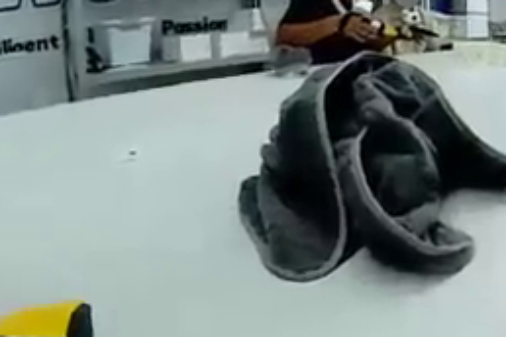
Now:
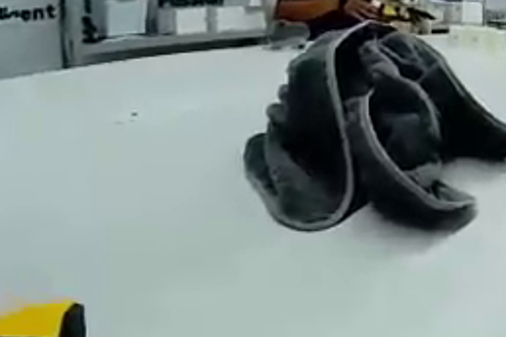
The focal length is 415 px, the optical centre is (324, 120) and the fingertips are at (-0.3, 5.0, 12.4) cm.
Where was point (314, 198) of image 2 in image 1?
[307, 246]
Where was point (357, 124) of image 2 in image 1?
[348, 169]
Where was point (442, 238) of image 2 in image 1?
[438, 281]
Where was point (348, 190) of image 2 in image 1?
[340, 237]
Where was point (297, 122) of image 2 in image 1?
[288, 166]
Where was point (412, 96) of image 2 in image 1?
[406, 136]
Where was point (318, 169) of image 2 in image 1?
[311, 215]
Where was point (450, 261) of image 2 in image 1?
[447, 304]
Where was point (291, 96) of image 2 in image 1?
[281, 139]
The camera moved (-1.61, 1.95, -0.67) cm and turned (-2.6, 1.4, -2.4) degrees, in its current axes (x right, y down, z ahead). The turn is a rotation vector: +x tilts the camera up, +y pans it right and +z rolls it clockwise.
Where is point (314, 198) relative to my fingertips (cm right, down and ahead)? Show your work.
Same point in image 1: (307, 246)
Lens distortion: too large to triangulate
Depth by eye: about 32.1 cm
Right of the camera = (x - centre x) * depth / focal length = (314 - 324) * 32.1 / 415 = -0.8 cm
Down from the camera = (y - centre y) * depth / focal length = (198 - 120) * 32.1 / 415 = 6.0 cm
From the fingertips = (right, down, depth) - fingertips = (-0.8, 6.0, 32.1) - (-0.3, 5.0, 12.4) = (-0.5, 1.0, 19.7) cm
Would the fingertips close on that exact spot? no
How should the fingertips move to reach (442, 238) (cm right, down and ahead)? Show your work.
Same point in image 1: (438, 281)
Lens distortion: too large to triangulate
Depth by eye: about 28.8 cm
Right of the camera: about 8.7 cm
Down from the camera: about 8.6 cm
From the fingertips = (right, down, depth) - fingertips = (8.7, 8.6, 28.8) - (-0.3, 5.0, 12.4) = (9.0, 3.6, 16.4) cm
Would the fingertips close on that exact spot? no
